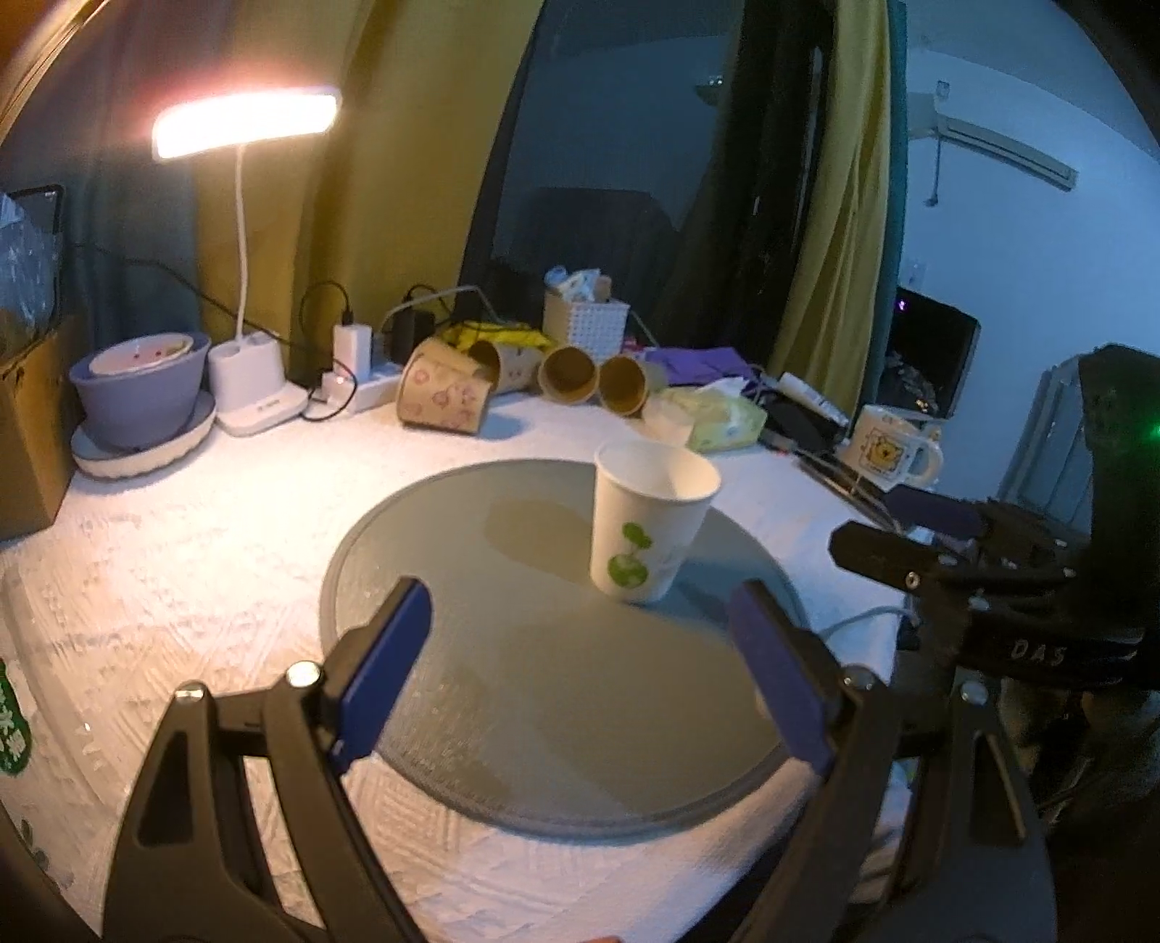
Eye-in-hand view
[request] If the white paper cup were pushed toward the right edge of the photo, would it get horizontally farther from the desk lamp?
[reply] yes
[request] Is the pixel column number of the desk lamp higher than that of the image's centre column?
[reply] no
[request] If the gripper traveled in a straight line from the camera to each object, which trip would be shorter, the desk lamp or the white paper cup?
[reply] the white paper cup
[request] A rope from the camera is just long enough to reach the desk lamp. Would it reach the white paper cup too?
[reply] yes
